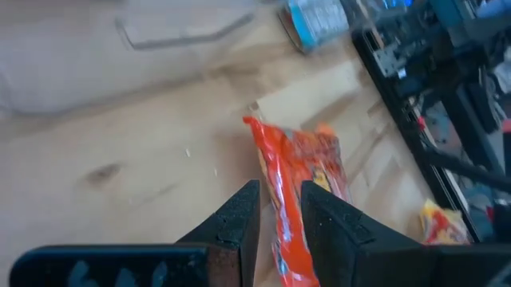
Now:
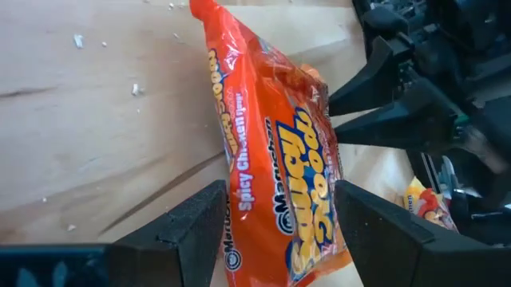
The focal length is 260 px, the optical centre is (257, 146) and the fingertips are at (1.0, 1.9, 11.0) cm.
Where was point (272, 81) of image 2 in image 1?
[296, 158]
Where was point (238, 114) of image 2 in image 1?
[278, 186]
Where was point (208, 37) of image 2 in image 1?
[256, 140]
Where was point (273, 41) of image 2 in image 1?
[294, 112]
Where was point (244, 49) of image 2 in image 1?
[277, 146]
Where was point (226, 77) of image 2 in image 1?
[268, 164]
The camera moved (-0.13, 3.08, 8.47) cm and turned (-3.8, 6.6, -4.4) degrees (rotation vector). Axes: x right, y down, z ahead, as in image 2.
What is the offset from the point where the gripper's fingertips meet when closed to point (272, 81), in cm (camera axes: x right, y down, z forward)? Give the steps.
Same point in image 1: (296, 158)
Lens distortion: small
With the camera's turn undone = (296, 158) rotated by (3.8, -6.6, 4.4) degrees = (265, 142)
Parallax in y = 142 - 81 = 61 px
Pixels from centre = 142 - 146 = -4 px
Depth = (focal length * move down - pixels from centre * move ahead) / parallax = (260 * 3.08 - (-4) * 8.47) / 61 = (800.8 - (-33.88)) / 61 = 834.68 / 61 = 13.7 cm
Right of the camera = (x - centre x) * depth / focal length = (272 - 257) * 13.7 / 260 = 0.8 cm
Down from the camera = (y - centre y) * depth / focal length = (81 - 146) * 13.7 / 260 = -3.4 cm
Offset = (right, down, depth) - fingertips = (0.8, -3.4, 13.7) - (1.0, 1.9, 11.0) = (-0.2, -5.3, 2.7) cm
If I closed now, would that point be between the fingertips? no
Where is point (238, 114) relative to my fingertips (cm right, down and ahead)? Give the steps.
Same point in image 1: (278, 186)
Lens distortion: small
With the camera's turn undone = (278, 186) rotated by (3.8, -6.6, 4.4) degrees = (246, 169)
Parallax in y = 169 - 114 = 55 px
Pixels from centre = 169 - 146 = 23 px
Depth = (focal length * move down - pixels from centre * move ahead) / parallax = (260 * 3.08 - 23 * 8.47) / 55 = (800.8 - 194.81) / 55 = 605.99 / 55 = 11.0 cm
Right of the camera = (x - centre x) * depth / focal length = (238 - 257) * 11.0 / 260 = -0.8 cm
Down from the camera = (y - centre y) * depth / focal length = (114 - 146) * 11.0 / 260 = -1.4 cm
Offset = (right, down, depth) - fingertips = (-0.8, -1.4, 11.0) - (1.0, 1.9, 11.0) = (-1.8, -3.3, 0.0) cm
If I closed now, would that point be between the fingertips? no
